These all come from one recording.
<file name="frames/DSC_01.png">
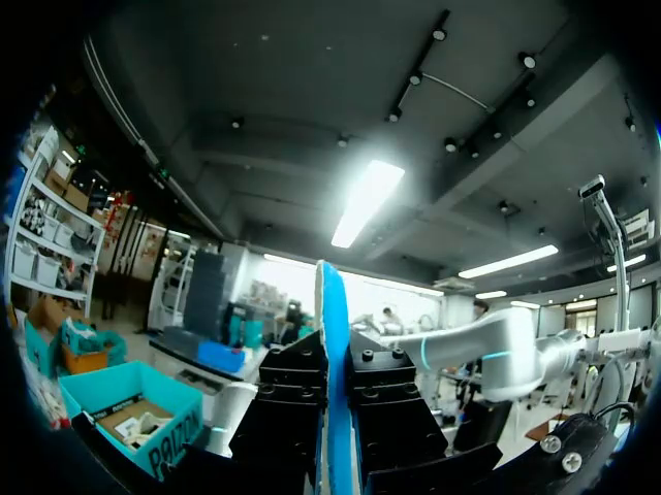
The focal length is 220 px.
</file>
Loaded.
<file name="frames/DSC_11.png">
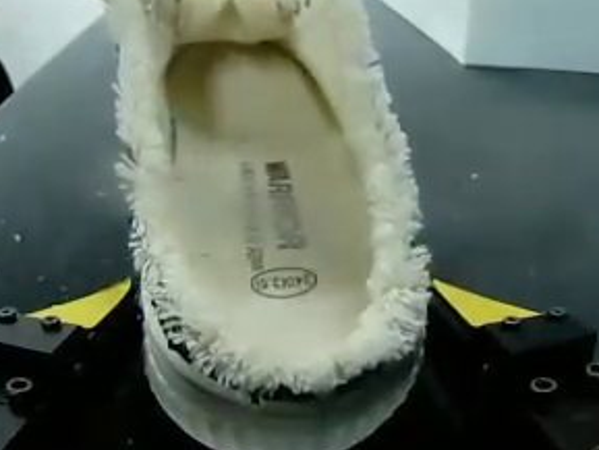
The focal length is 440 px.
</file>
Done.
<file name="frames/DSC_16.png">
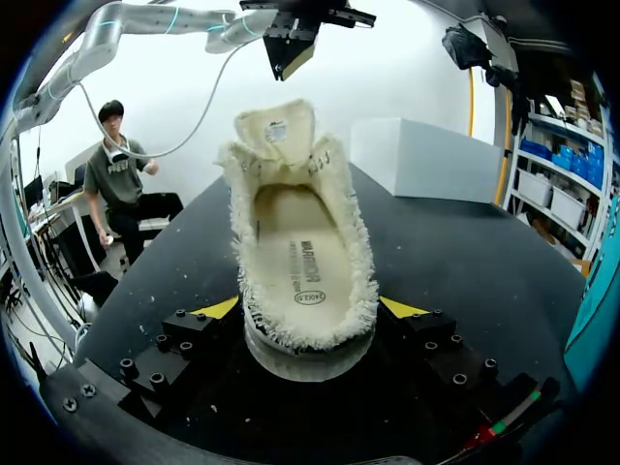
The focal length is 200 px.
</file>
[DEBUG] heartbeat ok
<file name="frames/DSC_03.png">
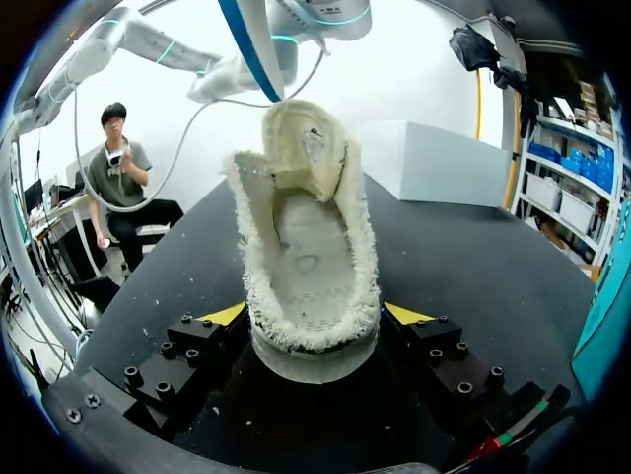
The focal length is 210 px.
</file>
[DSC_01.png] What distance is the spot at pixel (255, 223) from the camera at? 453 cm
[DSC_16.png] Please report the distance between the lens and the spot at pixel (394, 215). 27 cm
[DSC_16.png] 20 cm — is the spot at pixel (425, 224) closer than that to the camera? Nope
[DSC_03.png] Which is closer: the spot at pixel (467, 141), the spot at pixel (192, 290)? The spot at pixel (192, 290)
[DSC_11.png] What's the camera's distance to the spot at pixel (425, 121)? 25 cm
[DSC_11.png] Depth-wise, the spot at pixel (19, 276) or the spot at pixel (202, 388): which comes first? The spot at pixel (202, 388)
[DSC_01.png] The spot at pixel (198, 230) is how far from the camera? 405 cm
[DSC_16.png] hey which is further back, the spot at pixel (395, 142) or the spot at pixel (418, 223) The spot at pixel (395, 142)
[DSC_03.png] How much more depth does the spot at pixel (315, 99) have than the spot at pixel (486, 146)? 98 cm
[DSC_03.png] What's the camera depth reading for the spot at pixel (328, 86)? 122 cm
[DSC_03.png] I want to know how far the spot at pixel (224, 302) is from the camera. 14 cm
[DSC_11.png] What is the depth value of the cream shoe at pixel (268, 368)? 9 cm
